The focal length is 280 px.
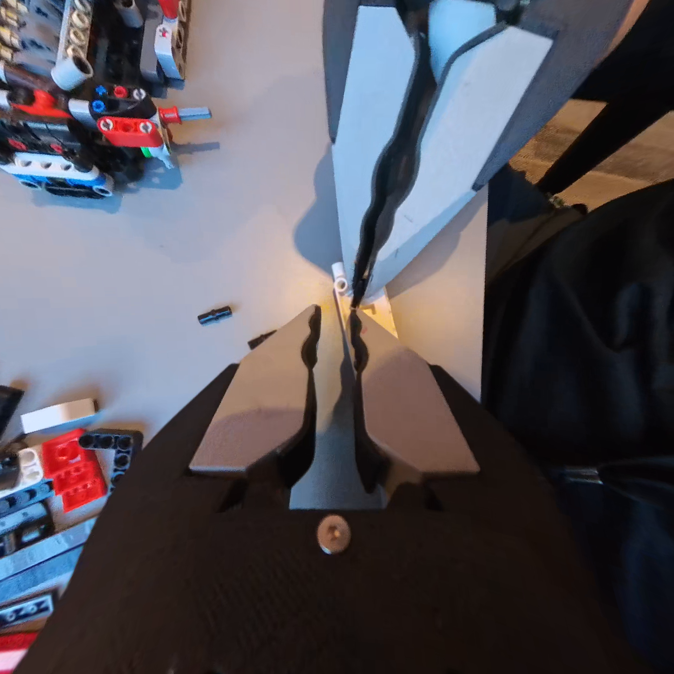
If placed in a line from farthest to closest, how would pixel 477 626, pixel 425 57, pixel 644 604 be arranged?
pixel 644 604
pixel 425 57
pixel 477 626

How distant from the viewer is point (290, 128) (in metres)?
0.165

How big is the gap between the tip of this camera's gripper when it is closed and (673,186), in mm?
235

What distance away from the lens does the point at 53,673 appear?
1.46 inches

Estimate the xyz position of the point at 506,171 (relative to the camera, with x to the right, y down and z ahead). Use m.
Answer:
(0.171, -0.168, 0.286)

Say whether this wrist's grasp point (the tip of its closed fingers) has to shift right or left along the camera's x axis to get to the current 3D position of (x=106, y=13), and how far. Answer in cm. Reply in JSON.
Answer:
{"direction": "left", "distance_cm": 11.0}

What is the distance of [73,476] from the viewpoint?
5.00 inches

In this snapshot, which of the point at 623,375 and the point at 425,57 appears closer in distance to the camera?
the point at 425,57

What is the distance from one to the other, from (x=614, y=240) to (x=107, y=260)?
29.2cm

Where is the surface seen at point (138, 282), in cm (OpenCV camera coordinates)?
(-10.1, -2.8, 14.5)

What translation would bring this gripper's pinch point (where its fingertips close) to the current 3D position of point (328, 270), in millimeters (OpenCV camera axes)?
(-4, -22, 6)

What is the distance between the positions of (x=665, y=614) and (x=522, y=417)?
0.091m

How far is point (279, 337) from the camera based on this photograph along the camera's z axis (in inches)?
4.24

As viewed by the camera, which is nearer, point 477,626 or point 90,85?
point 477,626

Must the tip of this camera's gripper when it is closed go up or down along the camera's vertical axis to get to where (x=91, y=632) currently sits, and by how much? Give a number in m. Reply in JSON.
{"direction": "down", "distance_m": 0.056}

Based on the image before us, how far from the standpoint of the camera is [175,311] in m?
0.146

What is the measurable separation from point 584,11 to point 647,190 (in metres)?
0.201

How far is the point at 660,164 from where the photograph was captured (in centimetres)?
104.8

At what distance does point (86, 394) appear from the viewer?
13.6cm

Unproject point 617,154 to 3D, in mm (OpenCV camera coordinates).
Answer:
(1022, -666, 1030)

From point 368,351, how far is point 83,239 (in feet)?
0.512

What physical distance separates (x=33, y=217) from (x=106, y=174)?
44 millimetres

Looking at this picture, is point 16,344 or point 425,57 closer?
point 425,57

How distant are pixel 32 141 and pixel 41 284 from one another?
62mm

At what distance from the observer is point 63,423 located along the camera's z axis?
0.395 feet

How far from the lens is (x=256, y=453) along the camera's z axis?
0.067 metres

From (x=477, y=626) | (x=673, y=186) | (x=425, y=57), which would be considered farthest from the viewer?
(x=673, y=186)
